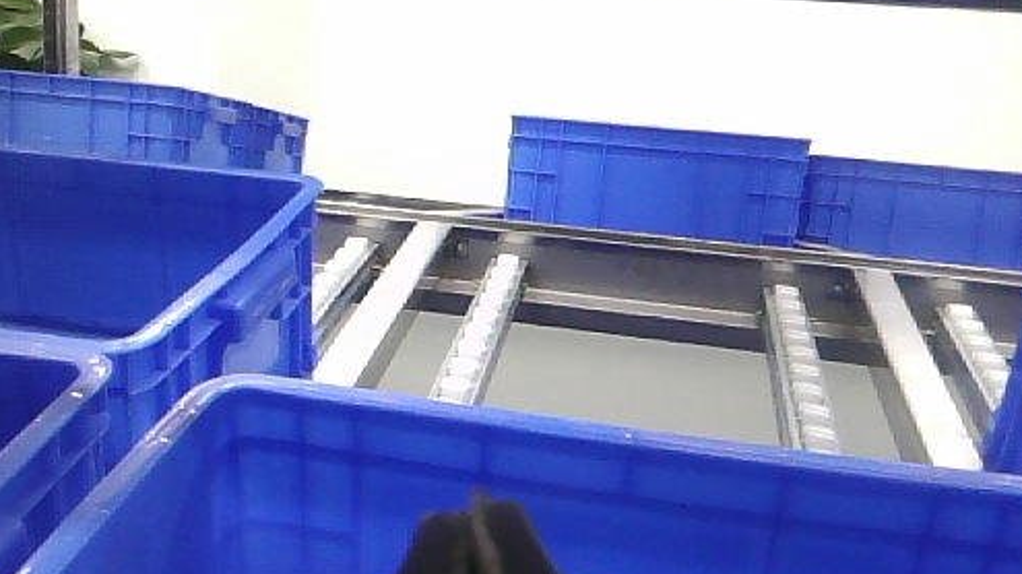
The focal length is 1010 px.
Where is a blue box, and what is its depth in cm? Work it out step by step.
Position in the image: (694, 184)
Edge pixels: (508, 169), (802, 193)
Size in pixels = √((802 − 508)² + (193 − 169)²) = 295 px
Real size ≈ 42.4 cm
Depth = focal length × real size / size in pixels = 1010 × 42.4 / 295 = 145.2 cm
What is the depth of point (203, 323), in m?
0.612
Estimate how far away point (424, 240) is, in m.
1.127
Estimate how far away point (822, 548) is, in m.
0.474
